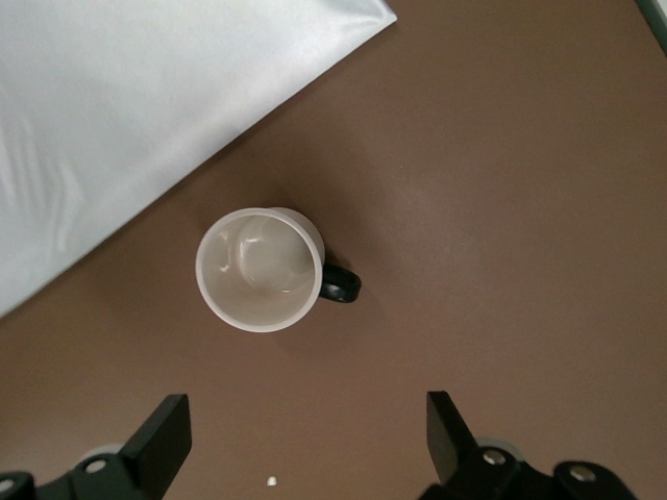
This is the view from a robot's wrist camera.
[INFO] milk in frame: no
